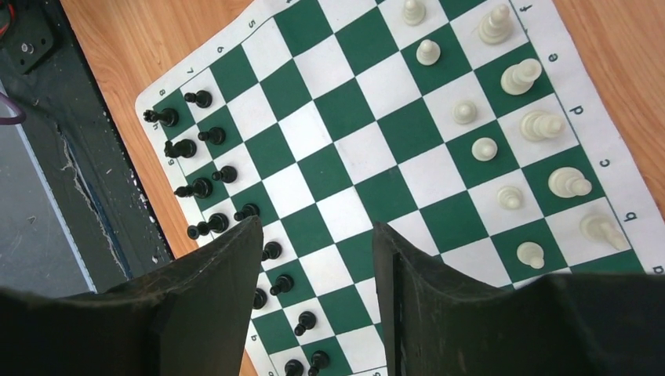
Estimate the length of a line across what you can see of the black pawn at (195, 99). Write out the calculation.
Physical size ≈ 2.4 cm
Edges: (184, 99), (212, 99)
Size in the image = 212 − 184 = 28 px
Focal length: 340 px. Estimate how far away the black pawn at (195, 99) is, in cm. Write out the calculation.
Distance = focal length × physical size ÷ size in the image = 340 × 2.4 ÷ 28 = 29.1 cm
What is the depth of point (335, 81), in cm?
25.9
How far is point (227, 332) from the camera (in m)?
0.097
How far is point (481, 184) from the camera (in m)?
0.236
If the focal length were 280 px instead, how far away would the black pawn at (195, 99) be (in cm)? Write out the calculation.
Distance = focal length × physical size ÷ size in the image = 280 × 2.4 ÷ 28 = 24.0 cm
